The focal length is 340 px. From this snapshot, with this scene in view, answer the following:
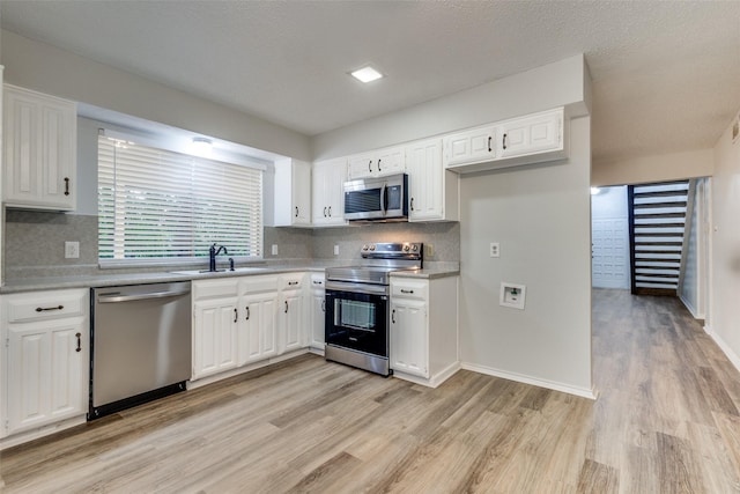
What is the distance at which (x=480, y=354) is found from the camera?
3271mm

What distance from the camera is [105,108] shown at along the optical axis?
8.51 feet

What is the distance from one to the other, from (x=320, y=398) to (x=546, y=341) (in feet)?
6.32

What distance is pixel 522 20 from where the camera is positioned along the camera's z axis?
2088mm

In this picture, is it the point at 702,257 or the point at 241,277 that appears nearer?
the point at 241,277

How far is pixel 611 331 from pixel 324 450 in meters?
4.63

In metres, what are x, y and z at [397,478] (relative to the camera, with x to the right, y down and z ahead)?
(0.14, 1.20, 1.78)

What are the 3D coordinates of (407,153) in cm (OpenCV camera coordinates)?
(37, -93, 343)

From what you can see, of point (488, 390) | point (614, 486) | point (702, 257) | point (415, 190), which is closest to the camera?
point (614, 486)

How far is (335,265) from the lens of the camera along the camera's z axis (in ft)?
14.3

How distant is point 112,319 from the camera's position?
94.0 inches

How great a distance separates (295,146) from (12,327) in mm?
2962

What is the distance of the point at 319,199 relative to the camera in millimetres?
4199

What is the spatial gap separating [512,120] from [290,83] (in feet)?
6.15

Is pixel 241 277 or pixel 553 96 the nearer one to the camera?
pixel 553 96

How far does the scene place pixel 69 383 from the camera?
2221 mm

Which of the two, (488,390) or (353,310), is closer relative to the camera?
(488,390)

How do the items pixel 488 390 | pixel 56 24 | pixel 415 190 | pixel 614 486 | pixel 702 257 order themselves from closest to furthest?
pixel 614 486
pixel 56 24
pixel 488 390
pixel 415 190
pixel 702 257

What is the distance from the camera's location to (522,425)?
2.30 metres

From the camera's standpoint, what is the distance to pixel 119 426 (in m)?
2.27

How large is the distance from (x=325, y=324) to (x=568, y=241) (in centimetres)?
239

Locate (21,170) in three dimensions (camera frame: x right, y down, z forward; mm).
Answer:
(-2242, -491, 2215)

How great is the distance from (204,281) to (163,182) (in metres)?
1.12
